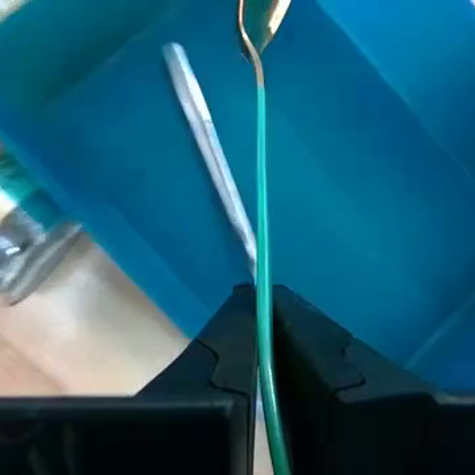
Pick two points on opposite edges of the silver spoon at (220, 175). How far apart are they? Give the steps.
Physical size: about 12.3 cm
Edges: (171, 45), (253, 263)
Size in pixels = sqrt((253 - 171)^2 + (263 - 45)^2) = 233 px
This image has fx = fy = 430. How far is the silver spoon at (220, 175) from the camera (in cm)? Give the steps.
Distance from the camera = focal length * physical size / size in pixels = 430 * 12.3 / 233 = 22.7 cm
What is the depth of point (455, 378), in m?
0.22
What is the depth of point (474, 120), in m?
0.22
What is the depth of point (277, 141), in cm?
23.8
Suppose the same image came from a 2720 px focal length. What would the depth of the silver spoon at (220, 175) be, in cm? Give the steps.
Distance from the camera = focal length * physical size / size in pixels = 2720 * 12.3 / 233 = 143.6 cm
